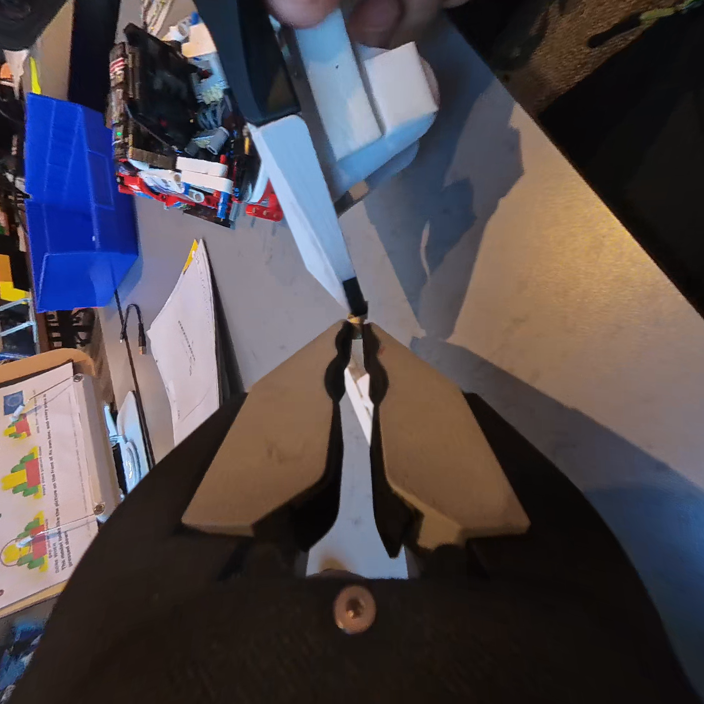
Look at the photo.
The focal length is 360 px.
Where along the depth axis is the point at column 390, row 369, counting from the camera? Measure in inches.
4.1 in.

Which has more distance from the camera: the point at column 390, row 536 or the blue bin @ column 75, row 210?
The blue bin @ column 75, row 210.

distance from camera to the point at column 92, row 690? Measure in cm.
4.2 cm.

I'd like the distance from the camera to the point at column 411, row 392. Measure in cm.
9.5 cm.

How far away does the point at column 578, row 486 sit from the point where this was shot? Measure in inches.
4.8 in.

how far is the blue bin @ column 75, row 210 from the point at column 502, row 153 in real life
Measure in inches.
32.9 in.

